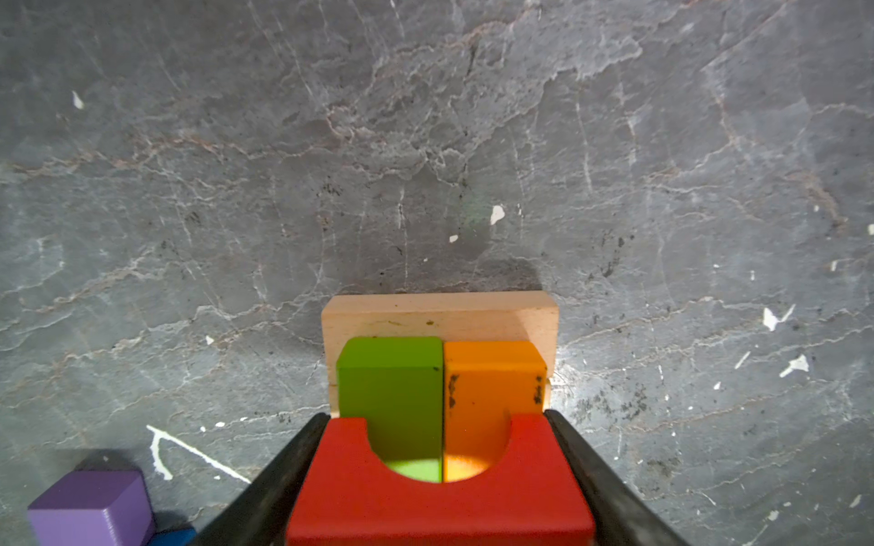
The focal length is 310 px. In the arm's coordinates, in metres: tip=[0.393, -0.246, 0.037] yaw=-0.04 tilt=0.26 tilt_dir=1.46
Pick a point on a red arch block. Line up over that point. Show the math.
Red arch block: pixel (439, 501)
Going straight down, the gripper lands at: (433, 435)
Gap right in the picture ≈ 0.001 m
Gap up in the picture ≈ 0.011 m (measured in the arm's xy plane; from this camera angle, the point appears below the landing spot)
Picture right, in the arm's axes = (cos(yaw), sin(yaw)) = (cos(-0.04), sin(-0.04)) = (0.999, -0.040)
Picture up, in the arm's axes = (-sin(yaw), cos(yaw)) = (0.040, 0.999)
Move = gap right × picture right + gap up × picture up = 0.001 × (0.999, -0.040) + 0.011 × (0.040, 0.999) = (0.001, 0.011) m
Goal = tip + move = (0.393, -0.246) + (0.001, 0.011) = (0.394, -0.235) m
Length of the move = √(0.001² + 0.011²) = 0.011 m
Lined up before moving (within 0.02 m)? 0.011 < 0.02, so yes
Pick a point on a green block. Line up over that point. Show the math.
Green block: pixel (387, 378)
Going straight down, the gripper lands at: (433, 435)
Gap right in the picture ≈ -0.012 m
Gap up in the picture ≈ 0.022 m
Picture right, in the arm's axes = (cos(yaw), sin(yaw)) = (cos(-0.04), sin(-0.04)) = (0.999, -0.040)
Picture up, in the arm's axes = (-sin(yaw), cos(yaw)) = (0.040, 0.999)
Move = gap right × picture right + gap up × picture up = -0.012 × (0.999, -0.040) + 0.022 × (0.040, 0.999) = (-0.011, 0.022) m
Goal = tip + move = (0.393, -0.246) + (-0.011, 0.022) = (0.382, -0.224) m
Length of the move = √((-0.011)² + 0.022²) = 0.025 m
Lined up before moving (within 0.02 m)? 0.025 ≥ 0.02, so no
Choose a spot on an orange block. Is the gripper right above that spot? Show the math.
Orange block: pixel (492, 378)
Going straight down, the gripper lands at: (433, 435)
Gap right in the picture ≈ 0.017 m
Gap up in the picture ≈ 0.022 m
Picture right, in the arm's axes = (cos(yaw), sin(yaw)) = (cos(-0.04), sin(-0.04)) = (0.999, -0.040)
Picture up, in the arm's axes = (-sin(yaw), cos(yaw)) = (0.040, 0.999)
Move = gap right × picture right + gap up × picture up = 0.017 × (0.999, -0.040) + 0.022 × (0.040, 0.999) = (0.018, 0.021) m
Goal = tip + move = (0.393, -0.246) + (0.018, 0.021) = (0.411, -0.225) m
Length of the move = √(0.018² + 0.021²) = 0.028 m
Lined up (within 0.02 m)? 0.028 ≥ 0.02, so no
